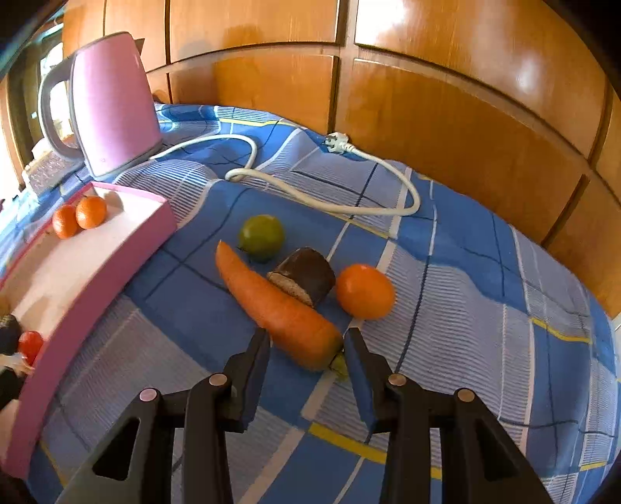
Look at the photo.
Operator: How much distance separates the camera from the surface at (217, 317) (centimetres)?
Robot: 14.7 cm
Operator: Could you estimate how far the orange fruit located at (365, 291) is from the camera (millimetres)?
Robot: 142 mm
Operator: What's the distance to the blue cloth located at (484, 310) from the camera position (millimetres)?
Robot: 158 mm
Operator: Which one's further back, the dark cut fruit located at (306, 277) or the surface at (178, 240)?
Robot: the surface at (178, 240)
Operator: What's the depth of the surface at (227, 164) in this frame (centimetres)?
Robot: 26.6 cm
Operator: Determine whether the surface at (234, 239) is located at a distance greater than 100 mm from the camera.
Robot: yes
